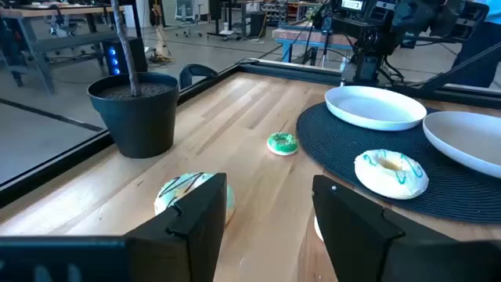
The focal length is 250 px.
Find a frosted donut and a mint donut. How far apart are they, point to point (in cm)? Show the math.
Frosted donut: at (390, 173), depth ≈ 30.5 cm
Mint donut: at (282, 144), depth ≈ 39.1 cm
Difference across the image ≈ 12.5 cm
Depth difference = 39.1 - 30.5 = 8.6 cm
Total distance = √(difference across the image² + depth difference²) = √(12.5² + 8.6²) = 15.2 cm
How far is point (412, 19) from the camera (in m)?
0.45
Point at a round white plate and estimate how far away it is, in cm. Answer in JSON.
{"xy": [376, 109], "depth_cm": 54.8}
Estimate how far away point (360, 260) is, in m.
0.07
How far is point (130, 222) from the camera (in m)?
0.27
